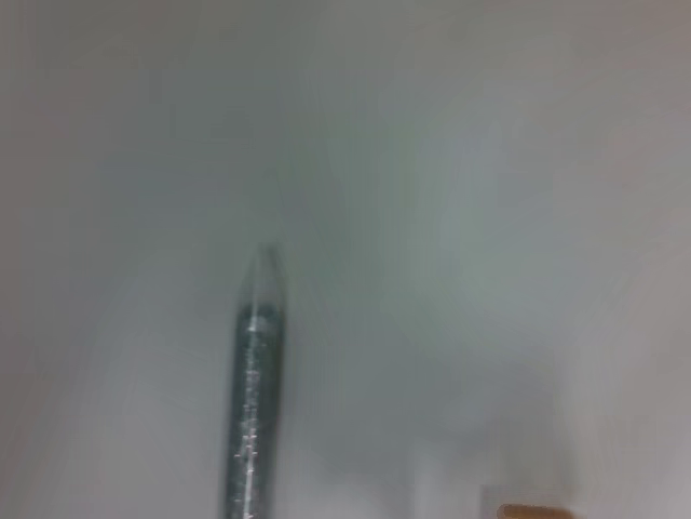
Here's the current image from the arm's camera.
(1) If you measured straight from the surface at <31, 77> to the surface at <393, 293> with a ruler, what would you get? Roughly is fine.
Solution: Close to 6 inches.
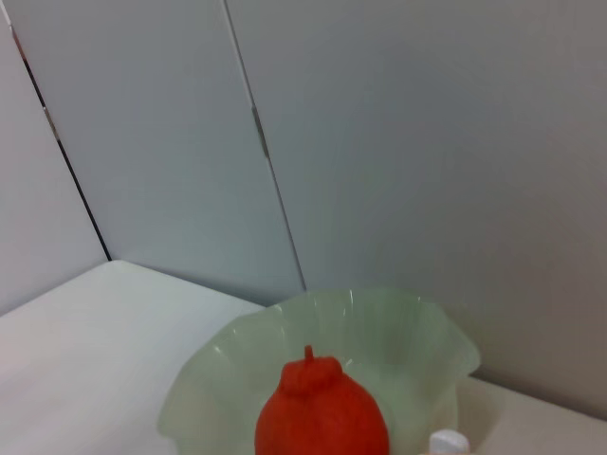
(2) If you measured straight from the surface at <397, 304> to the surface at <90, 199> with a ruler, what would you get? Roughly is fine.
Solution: Close to 20 inches.
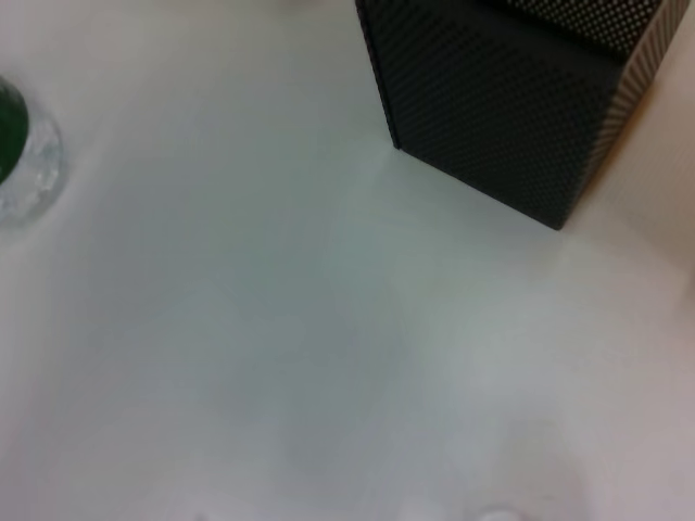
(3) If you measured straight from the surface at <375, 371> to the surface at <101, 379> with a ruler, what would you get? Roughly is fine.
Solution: Close to 4 inches.
